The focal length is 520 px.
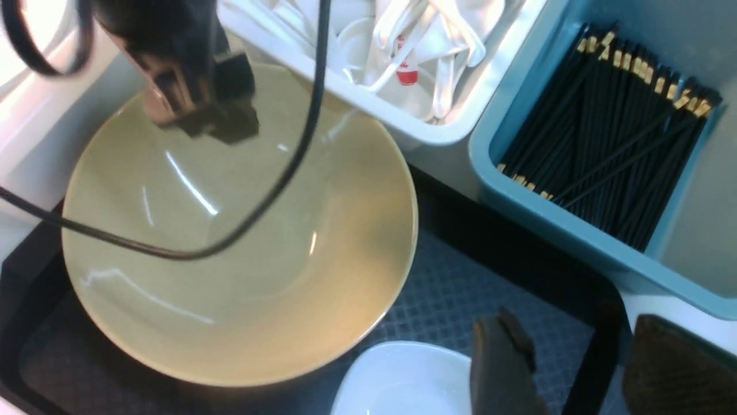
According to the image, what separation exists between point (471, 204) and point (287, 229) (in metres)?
0.156

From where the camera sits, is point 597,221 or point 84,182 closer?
point 84,182

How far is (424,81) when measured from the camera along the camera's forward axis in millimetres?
445

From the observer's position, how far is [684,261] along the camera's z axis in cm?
43.3

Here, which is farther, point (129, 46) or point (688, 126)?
point (688, 126)

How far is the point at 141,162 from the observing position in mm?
366

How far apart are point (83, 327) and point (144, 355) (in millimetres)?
94

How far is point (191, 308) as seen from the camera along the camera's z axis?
0.378 metres

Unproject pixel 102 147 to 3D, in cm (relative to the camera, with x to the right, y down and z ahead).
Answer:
(-17.9, -4.5, 34.1)

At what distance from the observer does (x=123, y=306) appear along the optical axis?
1.119 ft

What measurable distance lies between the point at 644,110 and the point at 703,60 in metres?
0.081

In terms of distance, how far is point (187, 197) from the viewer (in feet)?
1.291

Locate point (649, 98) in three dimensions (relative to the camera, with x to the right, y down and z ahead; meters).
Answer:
(0.262, -0.115, 0.510)

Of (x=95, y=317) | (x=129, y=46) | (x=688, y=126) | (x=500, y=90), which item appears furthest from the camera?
(x=688, y=126)

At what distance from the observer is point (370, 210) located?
0.385 meters

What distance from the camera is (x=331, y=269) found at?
396 mm

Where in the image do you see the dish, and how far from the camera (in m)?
(402,380), 0.383 m

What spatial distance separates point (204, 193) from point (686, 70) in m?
0.480
